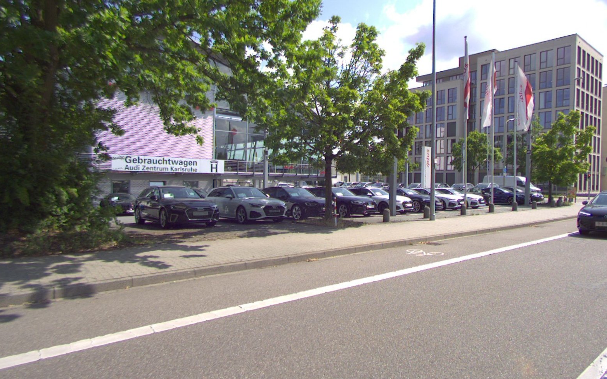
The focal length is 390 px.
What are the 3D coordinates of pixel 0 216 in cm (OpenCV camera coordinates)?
(-630, 54, 806)

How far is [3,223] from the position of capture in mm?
7738

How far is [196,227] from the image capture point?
12598 millimetres

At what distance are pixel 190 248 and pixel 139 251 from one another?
3.25ft

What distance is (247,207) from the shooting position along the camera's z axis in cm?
1390

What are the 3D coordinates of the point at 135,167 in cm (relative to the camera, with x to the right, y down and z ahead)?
(-1114, -140, 2565)

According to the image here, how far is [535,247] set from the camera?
9.62 meters

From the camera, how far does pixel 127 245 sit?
8.10m

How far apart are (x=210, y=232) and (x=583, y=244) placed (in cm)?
1011

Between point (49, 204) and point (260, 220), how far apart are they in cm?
840

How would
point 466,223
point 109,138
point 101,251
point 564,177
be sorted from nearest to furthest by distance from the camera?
1. point 101,251
2. point 466,223
3. point 109,138
4. point 564,177

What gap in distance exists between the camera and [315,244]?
911 cm

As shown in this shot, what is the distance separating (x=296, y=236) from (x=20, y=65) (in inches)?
261

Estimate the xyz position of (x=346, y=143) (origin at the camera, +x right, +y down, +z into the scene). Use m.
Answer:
(1.54, -1.59, 13.83)

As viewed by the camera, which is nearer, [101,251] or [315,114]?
[101,251]

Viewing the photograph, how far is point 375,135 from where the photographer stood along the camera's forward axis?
14040mm

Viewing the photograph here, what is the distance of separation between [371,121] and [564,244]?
685cm

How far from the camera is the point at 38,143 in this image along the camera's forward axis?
346 inches

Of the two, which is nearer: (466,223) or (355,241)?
(355,241)

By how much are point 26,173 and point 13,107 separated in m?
1.81

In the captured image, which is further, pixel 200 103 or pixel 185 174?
pixel 185 174

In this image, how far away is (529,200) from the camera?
28.5 metres

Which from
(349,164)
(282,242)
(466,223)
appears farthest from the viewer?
(349,164)
